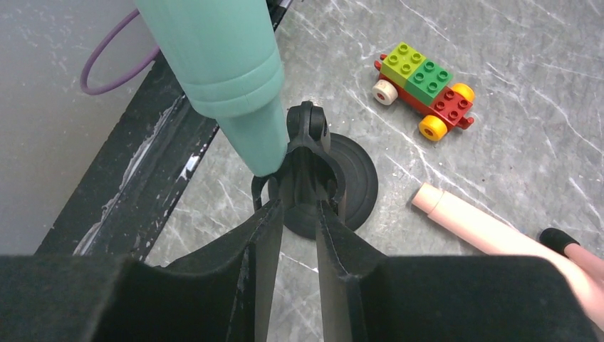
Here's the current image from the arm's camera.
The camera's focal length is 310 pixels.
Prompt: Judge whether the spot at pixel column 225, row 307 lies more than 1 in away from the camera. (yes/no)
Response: Yes.

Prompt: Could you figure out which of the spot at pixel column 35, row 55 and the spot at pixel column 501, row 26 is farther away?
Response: The spot at pixel column 35, row 55.

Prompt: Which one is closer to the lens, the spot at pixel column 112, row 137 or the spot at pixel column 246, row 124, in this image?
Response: The spot at pixel column 246, row 124.

